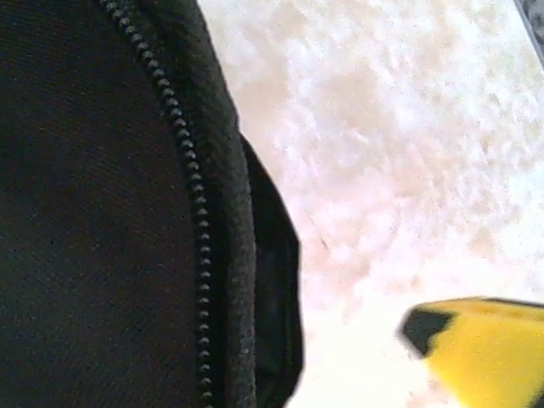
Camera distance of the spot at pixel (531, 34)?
55.7 centimetres
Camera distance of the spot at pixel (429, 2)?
49.0 centimetres
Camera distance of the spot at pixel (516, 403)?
20.4 centimetres
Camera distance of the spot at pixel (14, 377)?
18.5 centimetres
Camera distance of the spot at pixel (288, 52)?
41.1 centimetres
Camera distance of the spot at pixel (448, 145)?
46.9 centimetres
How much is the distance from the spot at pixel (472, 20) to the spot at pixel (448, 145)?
12.7 centimetres
